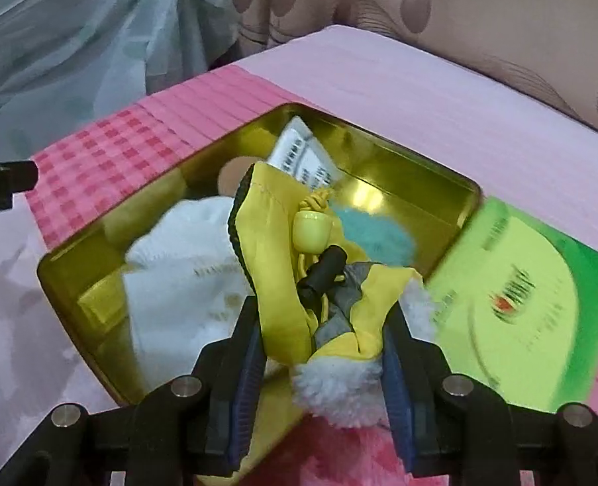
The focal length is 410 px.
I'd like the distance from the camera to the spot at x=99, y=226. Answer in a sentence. In this image, the depth of the spot at x=99, y=226 is roughly 24.3 cm.
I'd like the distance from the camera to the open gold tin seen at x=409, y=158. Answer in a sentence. In this image, the depth of the open gold tin seen at x=409, y=158 is roughly 28.1 cm.
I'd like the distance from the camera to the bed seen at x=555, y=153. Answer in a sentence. In this image, the depth of the bed seen at x=555, y=153 is roughly 35.0 cm.
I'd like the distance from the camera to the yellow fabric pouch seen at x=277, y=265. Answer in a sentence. In this image, the depth of the yellow fabric pouch seen at x=277, y=265 is roughly 11.8 cm.
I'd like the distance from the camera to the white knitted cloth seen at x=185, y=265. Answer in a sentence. In this image, the depth of the white knitted cloth seen at x=185, y=265 is roughly 19.6 cm.
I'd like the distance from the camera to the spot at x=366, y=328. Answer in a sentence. In this image, the depth of the spot at x=366, y=328 is roughly 11.4 cm.
